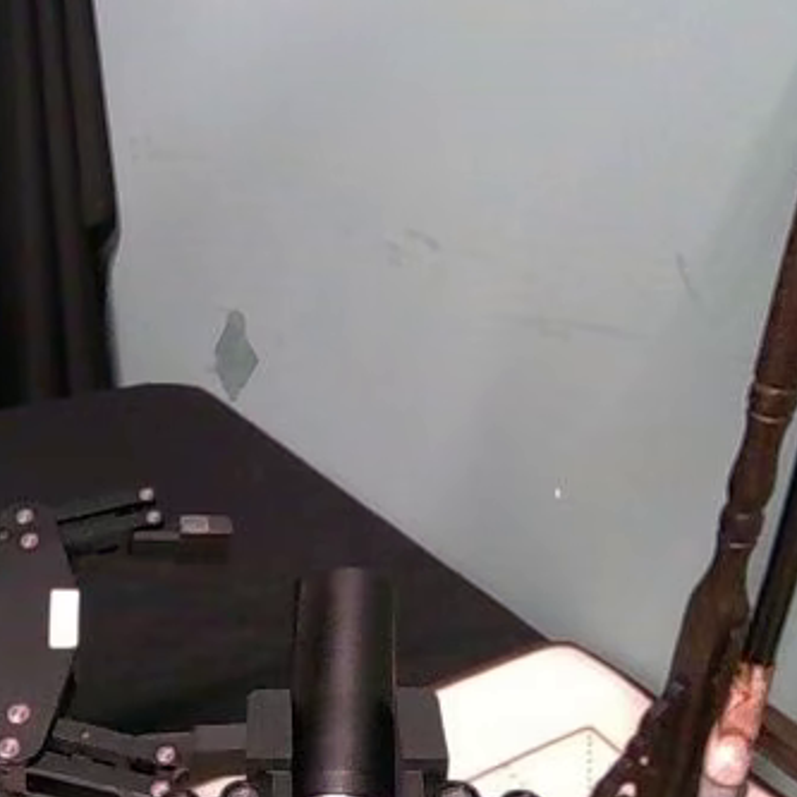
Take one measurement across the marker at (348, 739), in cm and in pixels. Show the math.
Actual size ≈ 1.7 cm
Opposite edges: (294, 738), (394, 741)
Size in the image = √((394 - 294)² + (741 - 738)²) = 100 px
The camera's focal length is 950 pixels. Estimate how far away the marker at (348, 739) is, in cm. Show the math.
Distance = focal length × actual size / size in the image = 950 × 1.7 / 100 = 16.1 cm
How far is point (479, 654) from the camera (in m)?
0.473
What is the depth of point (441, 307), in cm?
52.4
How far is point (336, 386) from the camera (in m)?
0.628
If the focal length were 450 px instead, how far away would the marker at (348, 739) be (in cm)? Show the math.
Distance = focal length × actual size / size in the image = 450 × 1.7 / 100 = 7.7 cm
